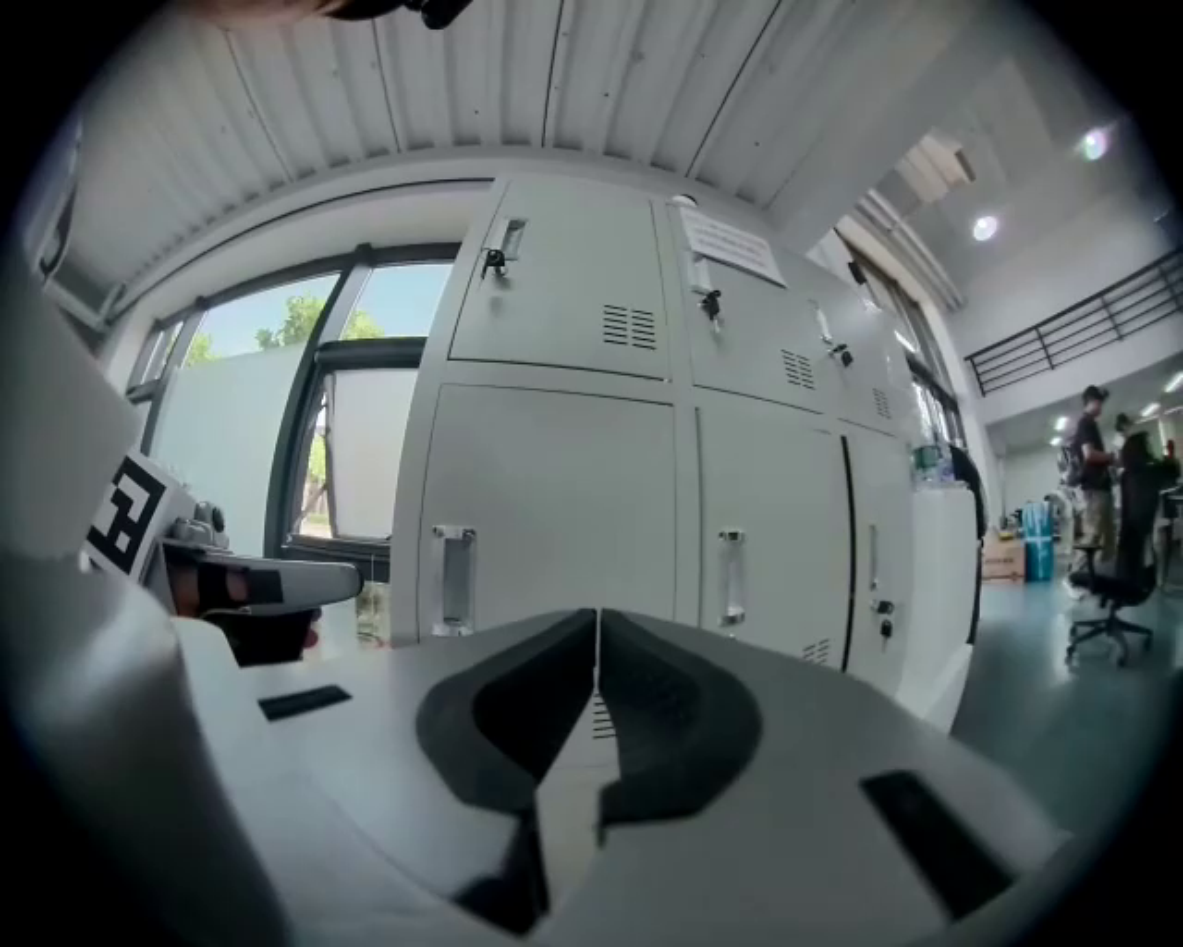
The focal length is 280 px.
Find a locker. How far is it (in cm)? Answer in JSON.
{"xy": [548, 498], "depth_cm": 26.9}
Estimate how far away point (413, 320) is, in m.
1.07
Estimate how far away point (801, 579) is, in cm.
31.0
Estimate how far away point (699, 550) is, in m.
0.29
